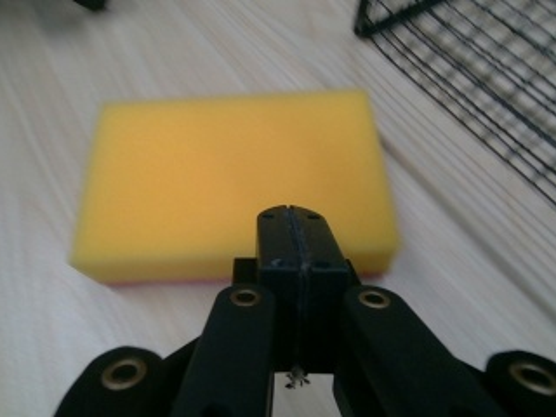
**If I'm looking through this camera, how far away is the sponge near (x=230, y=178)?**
5.3 in

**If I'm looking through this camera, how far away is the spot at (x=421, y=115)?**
7.2 in

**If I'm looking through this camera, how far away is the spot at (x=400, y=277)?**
5.8 in

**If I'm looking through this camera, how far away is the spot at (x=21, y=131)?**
7.2 in

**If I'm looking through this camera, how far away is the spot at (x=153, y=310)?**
5.5 in

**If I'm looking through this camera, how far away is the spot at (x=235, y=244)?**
4.2 in

